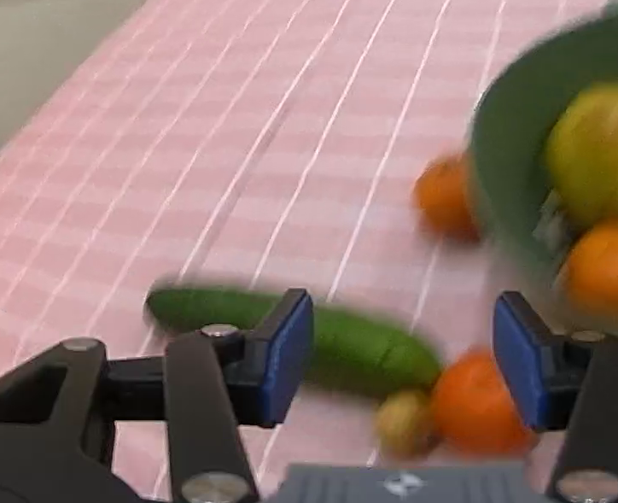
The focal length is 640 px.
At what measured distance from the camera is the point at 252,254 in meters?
0.365

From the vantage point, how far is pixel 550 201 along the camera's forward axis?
0.289m

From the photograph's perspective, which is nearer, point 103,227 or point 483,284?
point 483,284

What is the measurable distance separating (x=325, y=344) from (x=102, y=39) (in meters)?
0.547

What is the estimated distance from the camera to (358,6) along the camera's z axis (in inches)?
20.32

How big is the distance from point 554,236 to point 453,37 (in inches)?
8.64

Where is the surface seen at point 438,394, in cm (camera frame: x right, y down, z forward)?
(4.9, 5.7, 24.5)

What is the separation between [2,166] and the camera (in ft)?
1.769

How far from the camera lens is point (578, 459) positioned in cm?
6.4

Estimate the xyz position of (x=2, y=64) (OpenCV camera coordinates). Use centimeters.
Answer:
(-38.9, -21.4, 71.1)

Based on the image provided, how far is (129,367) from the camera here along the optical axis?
9.9cm

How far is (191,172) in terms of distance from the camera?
434mm

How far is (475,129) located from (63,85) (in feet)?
1.612

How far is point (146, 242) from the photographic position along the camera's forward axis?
40.1 cm

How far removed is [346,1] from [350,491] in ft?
1.735

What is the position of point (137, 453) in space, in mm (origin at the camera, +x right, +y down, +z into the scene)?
(-86, 101, 300)

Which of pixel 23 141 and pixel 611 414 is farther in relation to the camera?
pixel 23 141

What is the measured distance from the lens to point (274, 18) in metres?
0.550

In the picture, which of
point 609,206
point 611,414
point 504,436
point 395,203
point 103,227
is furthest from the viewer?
point 103,227

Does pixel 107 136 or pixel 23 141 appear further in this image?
pixel 23 141

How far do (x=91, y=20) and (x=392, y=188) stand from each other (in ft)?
1.768

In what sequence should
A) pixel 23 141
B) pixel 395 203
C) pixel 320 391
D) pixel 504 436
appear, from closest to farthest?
pixel 504 436 → pixel 320 391 → pixel 395 203 → pixel 23 141

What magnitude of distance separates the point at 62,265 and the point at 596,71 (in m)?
0.349
